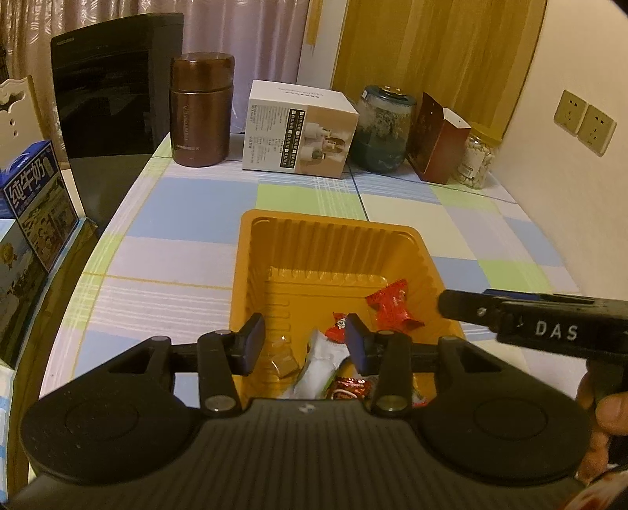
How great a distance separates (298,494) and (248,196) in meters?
0.439

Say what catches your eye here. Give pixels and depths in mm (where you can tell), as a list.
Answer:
- white packet (320, 365): 245 mm
- clear wrapper (281, 359)
- checked worktop (188, 204): 411 mm
- red candy (393, 310): 293 mm
- orange tray (251, 251): 284 mm

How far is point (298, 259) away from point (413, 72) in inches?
19.85

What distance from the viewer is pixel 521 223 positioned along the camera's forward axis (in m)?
0.545

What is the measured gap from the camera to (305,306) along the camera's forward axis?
0.319 meters

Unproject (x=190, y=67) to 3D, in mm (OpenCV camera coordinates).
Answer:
(-181, -284, 372)

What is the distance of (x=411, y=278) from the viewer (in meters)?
0.326

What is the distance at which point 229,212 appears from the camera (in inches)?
16.26

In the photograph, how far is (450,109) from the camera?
0.594 meters

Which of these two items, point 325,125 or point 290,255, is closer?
point 290,255

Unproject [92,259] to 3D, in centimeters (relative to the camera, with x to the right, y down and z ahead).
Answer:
(-27.3, 1.5, 30.4)

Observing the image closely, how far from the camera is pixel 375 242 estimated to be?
0.346m

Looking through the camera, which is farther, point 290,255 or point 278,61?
point 278,61

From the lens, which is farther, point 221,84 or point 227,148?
point 227,148

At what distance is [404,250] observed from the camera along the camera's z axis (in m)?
0.347

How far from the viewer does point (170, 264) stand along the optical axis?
0.325 m

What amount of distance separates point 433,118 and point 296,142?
11.52 inches

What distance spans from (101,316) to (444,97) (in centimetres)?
76.6
